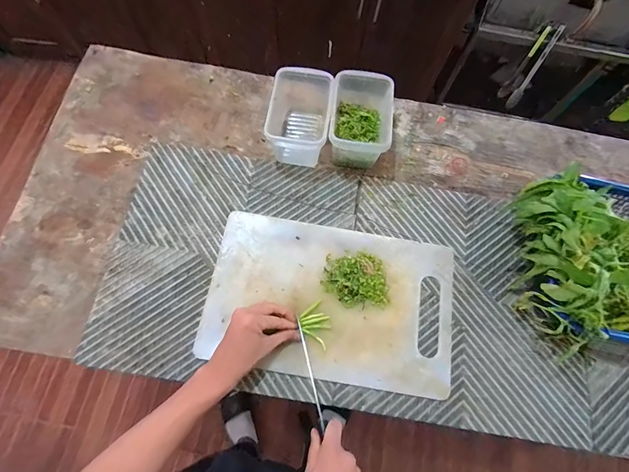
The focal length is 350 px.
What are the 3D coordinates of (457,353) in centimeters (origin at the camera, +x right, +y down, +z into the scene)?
(22.8, 18.7, 55.3)

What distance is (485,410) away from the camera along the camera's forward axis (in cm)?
52.7

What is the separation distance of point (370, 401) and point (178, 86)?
685mm

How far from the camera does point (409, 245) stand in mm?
606

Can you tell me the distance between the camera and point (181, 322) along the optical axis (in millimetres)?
555

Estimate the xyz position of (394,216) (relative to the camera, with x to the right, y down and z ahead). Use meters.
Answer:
(0.145, -0.034, 0.626)

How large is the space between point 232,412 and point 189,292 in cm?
92.0

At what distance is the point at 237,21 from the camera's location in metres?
1.346

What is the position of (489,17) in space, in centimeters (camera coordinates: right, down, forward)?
(57.1, -71.4, 113.4)

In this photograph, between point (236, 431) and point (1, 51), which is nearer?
point (236, 431)

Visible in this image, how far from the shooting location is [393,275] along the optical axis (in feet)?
1.941

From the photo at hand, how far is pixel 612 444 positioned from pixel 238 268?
63.6cm

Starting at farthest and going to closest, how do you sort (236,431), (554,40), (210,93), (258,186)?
(236,431), (554,40), (210,93), (258,186)

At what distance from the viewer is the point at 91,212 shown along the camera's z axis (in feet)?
2.023

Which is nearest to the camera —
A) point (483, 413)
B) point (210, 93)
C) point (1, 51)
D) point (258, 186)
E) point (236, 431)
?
point (483, 413)

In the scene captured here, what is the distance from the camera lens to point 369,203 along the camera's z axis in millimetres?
636

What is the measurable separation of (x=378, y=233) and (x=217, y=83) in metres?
0.454

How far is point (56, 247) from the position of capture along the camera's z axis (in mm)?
586

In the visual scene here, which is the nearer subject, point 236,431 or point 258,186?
point 258,186

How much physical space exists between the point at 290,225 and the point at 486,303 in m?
0.358

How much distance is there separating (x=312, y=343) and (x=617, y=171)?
685 millimetres

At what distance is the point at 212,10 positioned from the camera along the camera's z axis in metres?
1.317

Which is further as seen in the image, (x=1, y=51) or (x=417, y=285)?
(x=1, y=51)
